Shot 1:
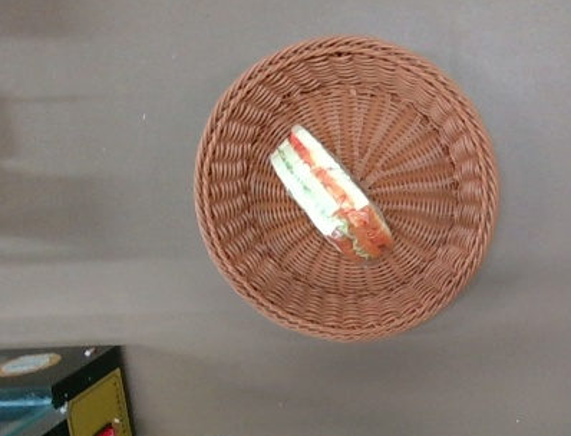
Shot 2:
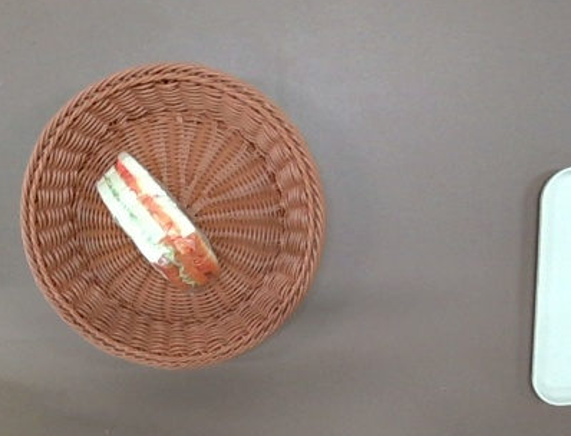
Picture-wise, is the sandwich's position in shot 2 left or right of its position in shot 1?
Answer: left
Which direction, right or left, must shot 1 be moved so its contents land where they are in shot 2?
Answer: left
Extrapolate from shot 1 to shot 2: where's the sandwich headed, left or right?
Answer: left
